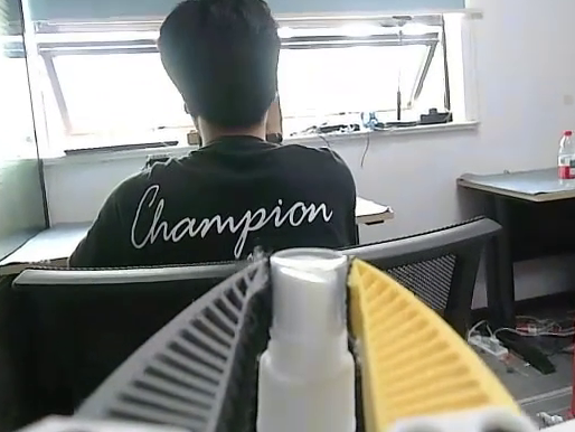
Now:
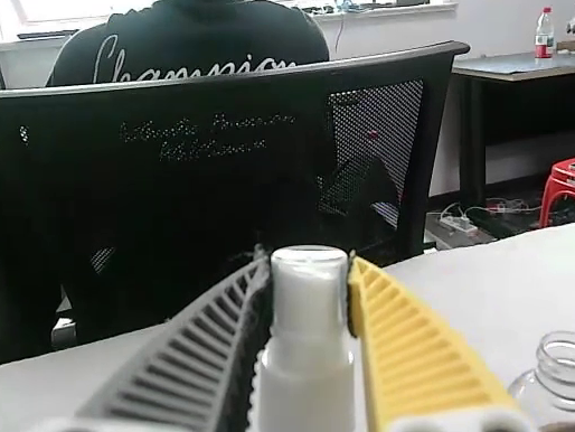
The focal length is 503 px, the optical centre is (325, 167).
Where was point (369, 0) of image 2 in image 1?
[394, 117]
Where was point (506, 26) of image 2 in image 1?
[528, 143]
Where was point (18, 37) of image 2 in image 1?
[64, 152]
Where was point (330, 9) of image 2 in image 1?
[357, 127]
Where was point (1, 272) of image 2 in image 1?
[22, 388]
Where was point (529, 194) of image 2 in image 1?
[561, 312]
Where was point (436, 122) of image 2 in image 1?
[469, 289]
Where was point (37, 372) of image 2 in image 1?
out of view
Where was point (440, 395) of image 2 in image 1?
on the gripper
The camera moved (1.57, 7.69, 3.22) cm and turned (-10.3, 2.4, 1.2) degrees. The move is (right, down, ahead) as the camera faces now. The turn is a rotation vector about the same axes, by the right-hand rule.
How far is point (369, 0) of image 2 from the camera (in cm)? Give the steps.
Same point in image 1: (394, 117)
Lens distortion: small
Without the rotation = (394, 117) rotated by (10.3, -2.4, -1.2) degrees = (373, 22)
Shift in y = 22 - 0 = 22 px
Pixels from centre = 22 - 167 = -145 px
Depth = (focal length * move down - pixels from centre * move ahead) / shift = (503 * 7.69 - (-145) * 3.22) / 22 = (3868.07 - (-466.9)) / 22 = 4334.97 / 22 = 197.0 cm
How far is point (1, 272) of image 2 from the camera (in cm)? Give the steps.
Same point in image 1: (22, 388)
Lens distortion: small
Without the rotation = (22, 388) rotated by (10.3, -2.4, -1.2) degrees = (16, 297)
Shift in y = 297 - 272 = 25 px
Pixels from centre = 297 - 167 = 130 px
Depth = (focal length * move down - pixels from centre * move ahead) / shift = (503 * 7.69 - 130 * 3.22) / 25 = (3868.07 - 418.6) / 25 = 3449.47 / 25 = 138.0 cm
